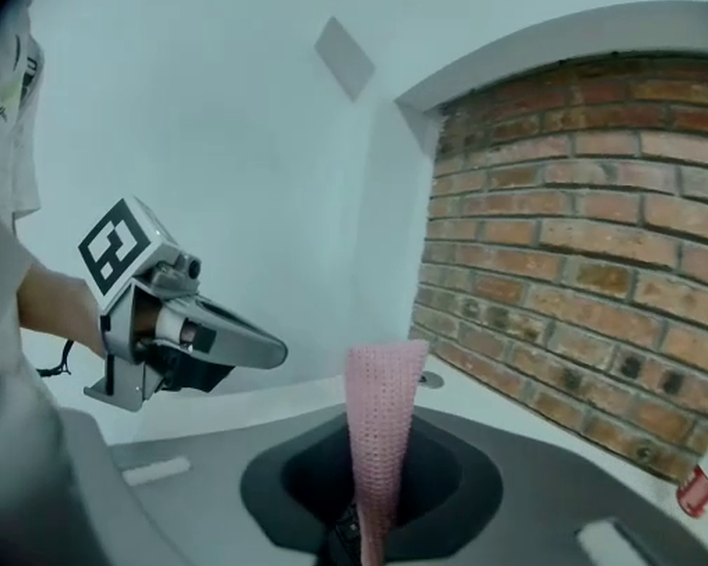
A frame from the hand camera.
1. which is nearer, the spot at (303, 209) or the cloth at (382, 425)
Tell me briefly.
Should be the cloth at (382, 425).
2. Estimate the real-world distance between the spot at (303, 209) and the cloth at (382, 425). Tell me briefly.
Estimated: 48.7 centimeters.
3. Guess how far the spot at (514, 386) is from the lens. Tell me briefly.
Around 30.8 centimeters.
